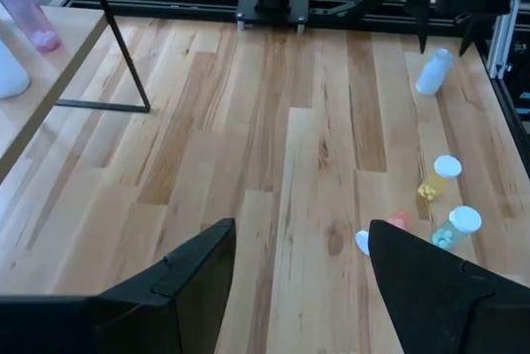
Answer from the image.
[request] To nest the pink bottle near <29, 26> onto the white cap near <466, 220>, which horizontal direction must the pink bottle near <29, 26> move as the camera sees it: right or left?
a. right
b. left
[reply] a
[request] Which half of the photo could be discarded by mistake without losing the white cap near <466, 220>, left or right?
a. left
b. right
[reply] a
[request] Dragging both straight at the camera, does the white cap near <466, 220> reach it before the white bottle near <431, 79>?
a. yes
b. no
[reply] a
[request] Which direction, right or left, must x grow across the image so that the white bottle near <431, 79> gets a larger x than the pink bottle near <29, 26>?
a. left
b. right
[reply] b
[request] Suppose the pink bottle near <29, 26> and the white bottle near <431, 79> were aligned directly in front of the lens, one behind the other. Which would be hidden, the pink bottle near <29, 26> or the white bottle near <431, 79>?
a. the white bottle
b. the pink bottle
[reply] a
[request] If an object sitting exactly at the photo's centre swapped places with the white bottle near <431, 79>, which way would that object move, left or right?
a. right
b. left
[reply] a
